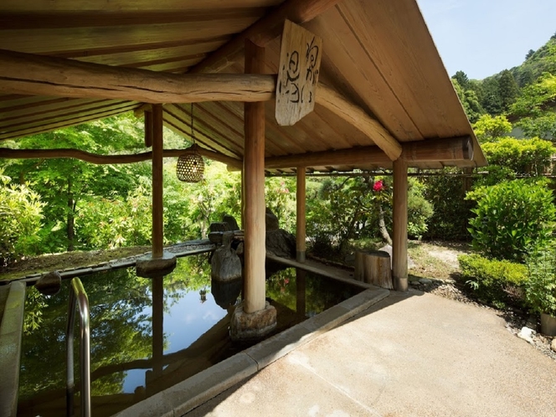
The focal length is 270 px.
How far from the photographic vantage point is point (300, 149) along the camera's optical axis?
5.64 metres

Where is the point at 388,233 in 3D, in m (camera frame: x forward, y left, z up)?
(7.96, -3.29, -0.74)

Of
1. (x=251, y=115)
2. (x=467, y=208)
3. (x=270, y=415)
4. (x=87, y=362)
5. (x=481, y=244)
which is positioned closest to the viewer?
(x=87, y=362)

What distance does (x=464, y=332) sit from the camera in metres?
3.14

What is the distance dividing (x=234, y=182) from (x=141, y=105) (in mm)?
4791

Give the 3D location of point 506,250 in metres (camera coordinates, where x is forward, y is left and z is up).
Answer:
(4.57, -3.92, -0.73)

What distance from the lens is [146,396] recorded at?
2279 millimetres

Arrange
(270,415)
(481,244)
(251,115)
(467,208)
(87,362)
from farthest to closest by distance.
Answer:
(467,208) > (481,244) > (251,115) > (270,415) > (87,362)

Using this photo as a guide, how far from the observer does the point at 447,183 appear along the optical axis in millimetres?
8133

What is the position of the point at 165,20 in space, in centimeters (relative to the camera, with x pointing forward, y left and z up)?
(212, 90, 150)

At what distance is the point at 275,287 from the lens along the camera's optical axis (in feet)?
16.0

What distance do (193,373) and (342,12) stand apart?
3.64 metres

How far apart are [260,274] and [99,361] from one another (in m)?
1.88

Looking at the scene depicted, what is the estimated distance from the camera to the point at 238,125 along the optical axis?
5473mm

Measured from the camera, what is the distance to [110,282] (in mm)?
4910

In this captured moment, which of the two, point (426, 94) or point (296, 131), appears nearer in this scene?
point (426, 94)

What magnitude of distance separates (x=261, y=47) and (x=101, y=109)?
3394 millimetres

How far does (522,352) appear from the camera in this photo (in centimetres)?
278

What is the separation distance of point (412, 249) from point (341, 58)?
557 centimetres

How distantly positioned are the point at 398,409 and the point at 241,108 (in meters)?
4.49

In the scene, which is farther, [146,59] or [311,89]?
[146,59]

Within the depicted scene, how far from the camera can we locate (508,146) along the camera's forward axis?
23.2 feet

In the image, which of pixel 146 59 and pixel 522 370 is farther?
pixel 146 59
